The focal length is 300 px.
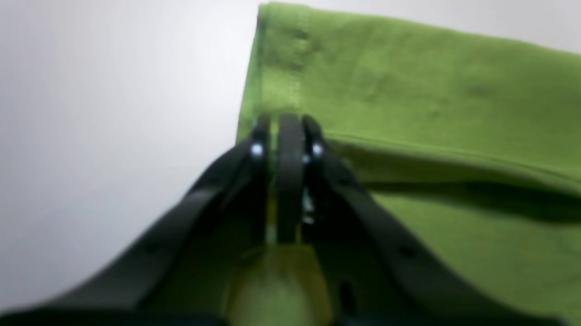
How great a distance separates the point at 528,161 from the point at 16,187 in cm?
25.3

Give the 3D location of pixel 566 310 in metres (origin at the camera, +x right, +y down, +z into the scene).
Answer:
(0.121, 0.065, 0.137)

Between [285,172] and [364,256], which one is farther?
[285,172]

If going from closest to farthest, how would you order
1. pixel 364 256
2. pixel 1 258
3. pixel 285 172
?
pixel 364 256
pixel 285 172
pixel 1 258

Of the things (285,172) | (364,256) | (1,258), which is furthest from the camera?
(1,258)

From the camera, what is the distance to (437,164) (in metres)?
0.138

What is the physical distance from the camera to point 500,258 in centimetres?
14.0

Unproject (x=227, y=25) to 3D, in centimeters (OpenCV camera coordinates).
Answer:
(-3.5, -7.7, 16.5)

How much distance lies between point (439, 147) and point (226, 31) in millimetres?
126

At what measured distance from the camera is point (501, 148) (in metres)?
0.147

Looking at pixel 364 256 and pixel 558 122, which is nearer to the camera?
pixel 364 256

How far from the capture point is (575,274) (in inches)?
5.52

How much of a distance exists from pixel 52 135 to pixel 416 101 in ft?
0.607

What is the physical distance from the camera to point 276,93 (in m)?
0.136

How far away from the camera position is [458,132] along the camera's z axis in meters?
0.145

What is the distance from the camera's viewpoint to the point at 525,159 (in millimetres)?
148

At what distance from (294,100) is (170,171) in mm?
72

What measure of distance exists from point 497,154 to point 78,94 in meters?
0.215

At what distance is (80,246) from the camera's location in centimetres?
14.3

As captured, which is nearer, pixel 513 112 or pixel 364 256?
pixel 364 256

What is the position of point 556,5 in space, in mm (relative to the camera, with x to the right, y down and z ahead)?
(155, -92, 176)

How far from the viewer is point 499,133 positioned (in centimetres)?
14.7
